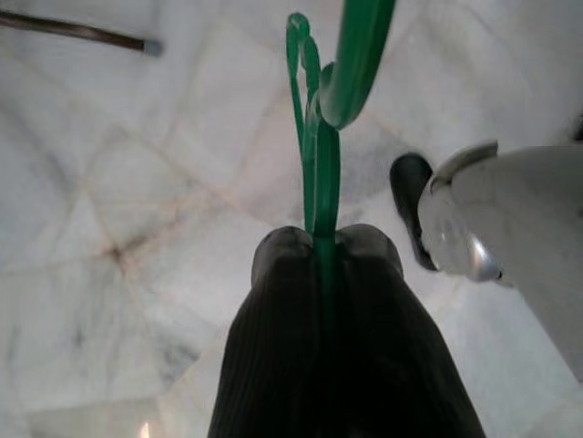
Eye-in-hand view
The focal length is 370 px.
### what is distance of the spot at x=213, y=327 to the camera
0.699 meters

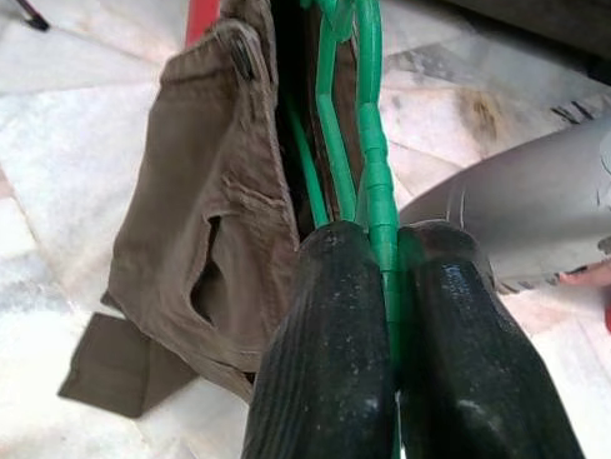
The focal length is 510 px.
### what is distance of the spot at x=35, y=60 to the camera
1.009 meters

